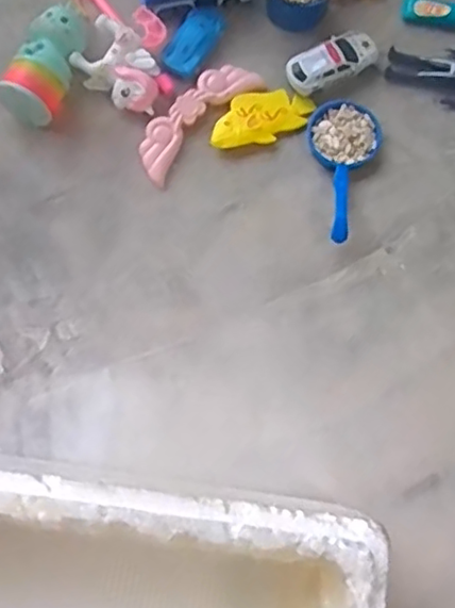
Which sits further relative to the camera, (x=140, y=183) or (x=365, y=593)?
(x=140, y=183)

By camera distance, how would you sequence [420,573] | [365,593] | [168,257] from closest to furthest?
[365,593] < [420,573] < [168,257]

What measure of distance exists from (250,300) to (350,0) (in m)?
0.314

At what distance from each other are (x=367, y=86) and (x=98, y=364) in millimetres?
356

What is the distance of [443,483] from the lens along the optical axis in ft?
1.768

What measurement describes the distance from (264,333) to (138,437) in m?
0.134

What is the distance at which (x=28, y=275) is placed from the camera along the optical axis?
23.36 inches

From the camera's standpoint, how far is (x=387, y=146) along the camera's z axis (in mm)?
604

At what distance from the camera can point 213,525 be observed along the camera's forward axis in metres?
0.404

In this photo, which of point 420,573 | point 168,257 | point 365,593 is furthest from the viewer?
point 168,257

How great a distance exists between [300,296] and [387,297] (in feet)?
0.251

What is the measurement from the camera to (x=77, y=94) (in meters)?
0.623

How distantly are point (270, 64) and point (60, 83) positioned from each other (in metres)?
0.198

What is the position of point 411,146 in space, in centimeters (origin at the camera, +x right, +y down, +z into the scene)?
(17.2, -14.7, 60.2)

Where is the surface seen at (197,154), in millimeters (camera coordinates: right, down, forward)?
(-28, -138, 607)

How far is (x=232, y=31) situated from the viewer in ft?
2.047

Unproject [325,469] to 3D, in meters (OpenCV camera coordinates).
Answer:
(0.080, 0.133, 0.545)

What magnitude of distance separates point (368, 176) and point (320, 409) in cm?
21.6

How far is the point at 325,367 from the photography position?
0.565 metres

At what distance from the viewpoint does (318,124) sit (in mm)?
597

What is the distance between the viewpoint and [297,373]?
56.5 cm

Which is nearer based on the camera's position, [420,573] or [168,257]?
[420,573]

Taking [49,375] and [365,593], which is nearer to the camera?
[365,593]
